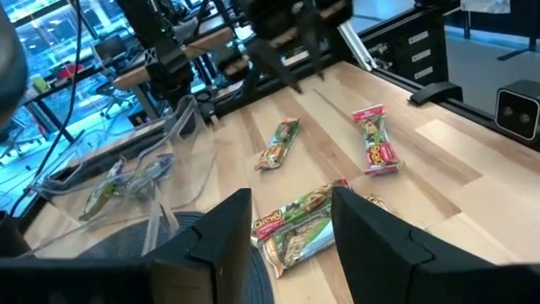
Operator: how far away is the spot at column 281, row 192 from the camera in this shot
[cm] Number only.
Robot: 39.5
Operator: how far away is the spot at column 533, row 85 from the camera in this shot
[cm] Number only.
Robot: 29.3
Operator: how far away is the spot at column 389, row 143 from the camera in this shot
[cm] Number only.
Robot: 39.4
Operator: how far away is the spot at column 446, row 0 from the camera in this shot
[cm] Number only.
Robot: 65.6
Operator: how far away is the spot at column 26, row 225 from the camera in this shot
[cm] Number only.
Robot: 59.7
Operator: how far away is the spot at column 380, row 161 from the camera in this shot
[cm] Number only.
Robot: 34.8
